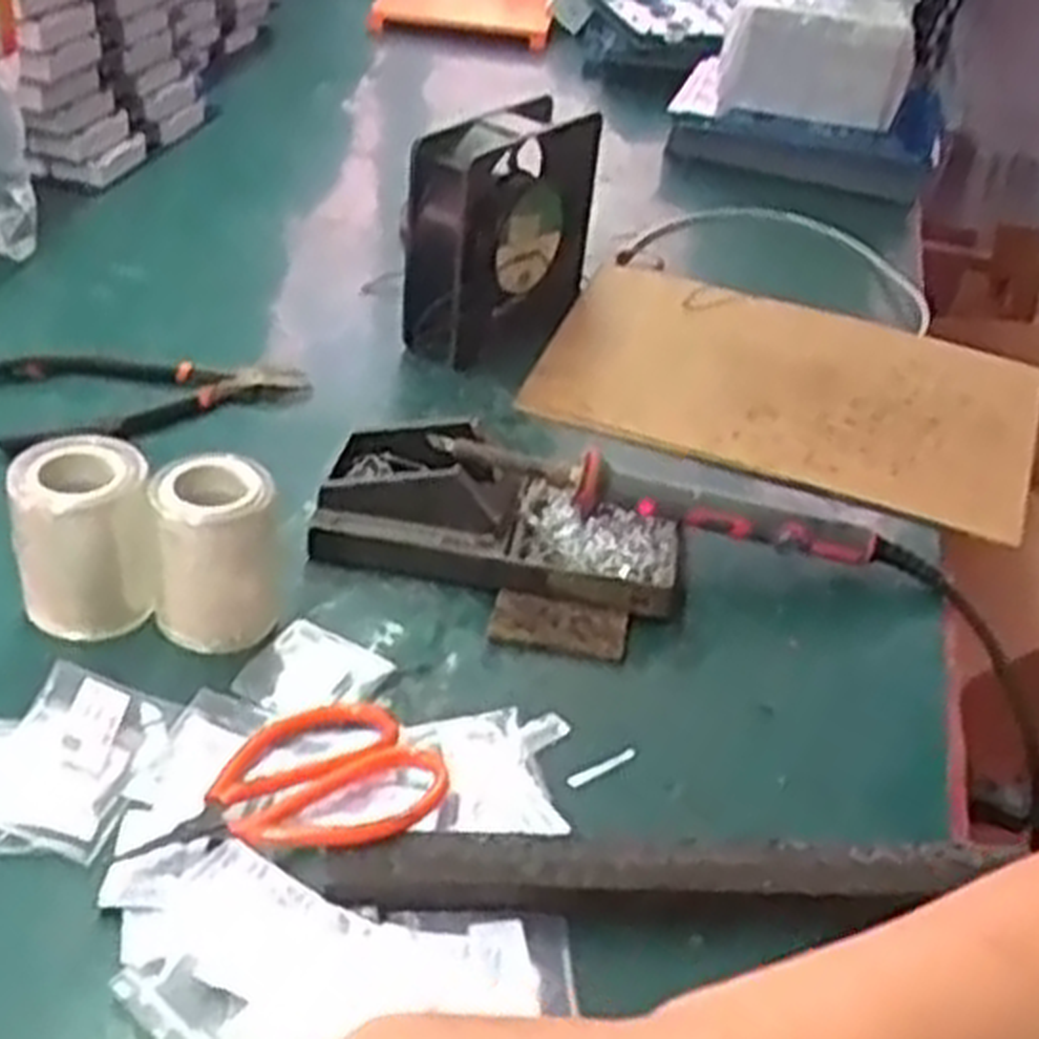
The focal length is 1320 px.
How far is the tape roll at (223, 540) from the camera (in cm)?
52.7
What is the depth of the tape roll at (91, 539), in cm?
53.3
